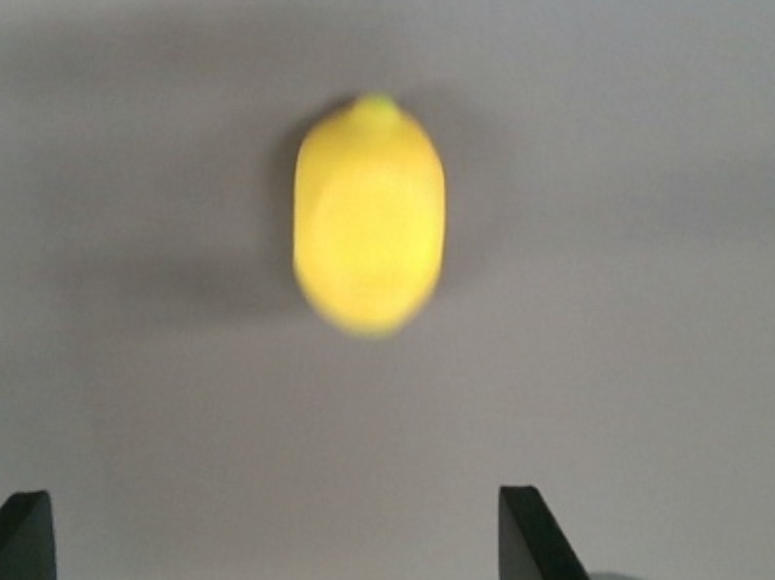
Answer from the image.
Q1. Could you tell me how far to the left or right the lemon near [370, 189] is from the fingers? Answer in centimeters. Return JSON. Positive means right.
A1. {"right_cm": 2.7}

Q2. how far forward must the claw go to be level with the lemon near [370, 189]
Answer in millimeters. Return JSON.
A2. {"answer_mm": 108}

